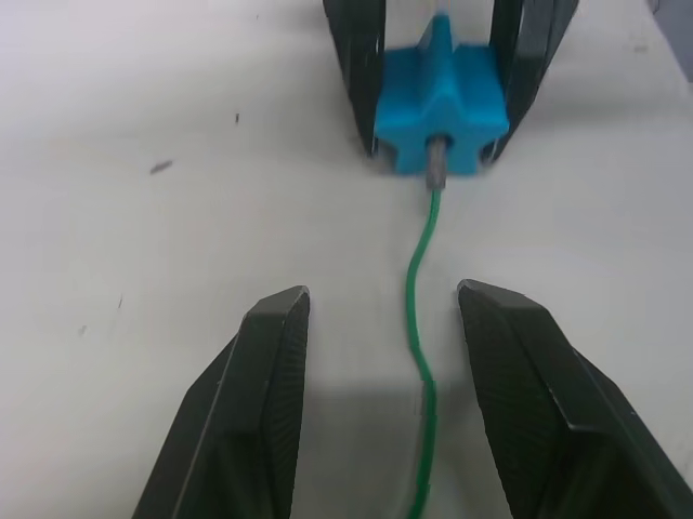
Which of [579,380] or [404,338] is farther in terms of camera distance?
[404,338]

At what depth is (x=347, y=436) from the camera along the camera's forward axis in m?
0.092

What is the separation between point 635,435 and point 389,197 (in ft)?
0.260

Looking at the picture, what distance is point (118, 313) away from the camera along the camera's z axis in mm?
111

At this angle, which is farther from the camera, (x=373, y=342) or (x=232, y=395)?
(x=373, y=342)

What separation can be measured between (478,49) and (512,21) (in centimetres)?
1.1

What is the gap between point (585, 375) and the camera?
6.2cm

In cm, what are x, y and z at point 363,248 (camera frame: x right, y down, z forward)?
(0.4, -0.3, 11.2)

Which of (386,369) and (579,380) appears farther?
(386,369)

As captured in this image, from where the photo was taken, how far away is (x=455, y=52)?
10.6 centimetres

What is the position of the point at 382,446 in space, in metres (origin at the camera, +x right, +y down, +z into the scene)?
(0.008, 0.040, 0.090)

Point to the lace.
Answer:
[413,322]

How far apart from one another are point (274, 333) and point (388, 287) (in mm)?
42

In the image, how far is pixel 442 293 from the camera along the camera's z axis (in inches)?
4.10

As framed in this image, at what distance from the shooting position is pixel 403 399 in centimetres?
9.4

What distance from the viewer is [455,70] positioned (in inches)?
3.97

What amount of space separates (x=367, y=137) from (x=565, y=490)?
8.9 centimetres

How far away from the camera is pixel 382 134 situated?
0.347ft
